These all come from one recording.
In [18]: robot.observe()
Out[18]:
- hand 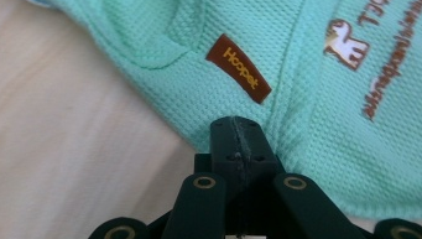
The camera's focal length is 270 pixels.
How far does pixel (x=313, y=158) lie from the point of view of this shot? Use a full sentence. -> From the viewpoint of this photo, pixel (x=313, y=158) is 9.3 cm away.
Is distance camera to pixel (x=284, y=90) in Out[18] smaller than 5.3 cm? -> no
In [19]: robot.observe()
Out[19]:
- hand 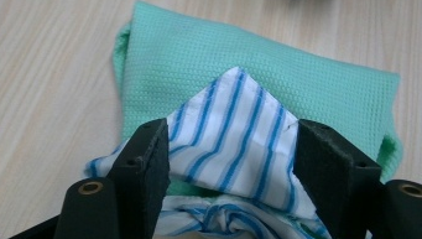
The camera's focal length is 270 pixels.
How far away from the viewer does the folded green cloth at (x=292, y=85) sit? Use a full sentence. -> The folded green cloth at (x=292, y=85) is at a depth of 14.3 cm.
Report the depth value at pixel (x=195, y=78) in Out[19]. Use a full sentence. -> The camera sees pixel (x=195, y=78) in Out[19] at a depth of 14.7 cm.
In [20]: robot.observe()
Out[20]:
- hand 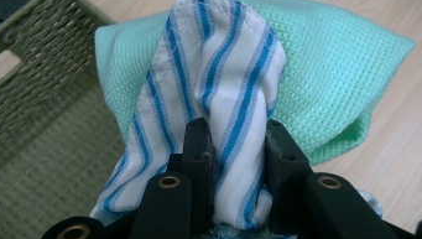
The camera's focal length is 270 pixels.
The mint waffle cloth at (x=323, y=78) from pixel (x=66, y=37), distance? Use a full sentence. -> distance from the mint waffle cloth at (x=323, y=78) to pixel (x=66, y=37) is roughly 30.1 cm
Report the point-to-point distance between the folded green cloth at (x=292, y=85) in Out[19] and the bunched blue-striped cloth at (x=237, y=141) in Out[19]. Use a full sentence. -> Measured in 3D, the distance from the folded green cloth at (x=292, y=85) in Out[19] to the bunched blue-striped cloth at (x=237, y=141) in Out[19] is 4.3 cm.
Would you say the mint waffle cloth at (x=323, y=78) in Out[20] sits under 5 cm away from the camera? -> no
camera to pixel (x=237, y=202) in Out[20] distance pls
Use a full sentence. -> The distance from the camera to pixel (x=237, y=202) in Out[20] is 8.1 cm.
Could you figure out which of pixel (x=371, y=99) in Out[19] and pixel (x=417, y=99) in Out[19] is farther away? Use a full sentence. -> Of pixel (x=371, y=99) in Out[19] and pixel (x=417, y=99) in Out[19], the more distant from the viewpoint is pixel (x=417, y=99) in Out[19].
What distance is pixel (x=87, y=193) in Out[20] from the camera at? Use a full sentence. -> The z-distance from the camera to pixel (x=87, y=193) in Out[20] is 30.8 cm.
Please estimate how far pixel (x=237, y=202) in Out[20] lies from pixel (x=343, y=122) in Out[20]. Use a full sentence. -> A string stretched from pixel (x=237, y=202) in Out[20] to pixel (x=343, y=122) in Out[20] would measure 6.3 cm.
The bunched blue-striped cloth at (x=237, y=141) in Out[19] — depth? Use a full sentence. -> From the lens, the bunched blue-striped cloth at (x=237, y=141) in Out[19] is about 13.4 cm away.
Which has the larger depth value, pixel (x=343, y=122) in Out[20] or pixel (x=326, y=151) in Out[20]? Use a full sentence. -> Of pixel (x=343, y=122) in Out[20] and pixel (x=326, y=151) in Out[20], the camera is farther from pixel (x=326, y=151) in Out[20].
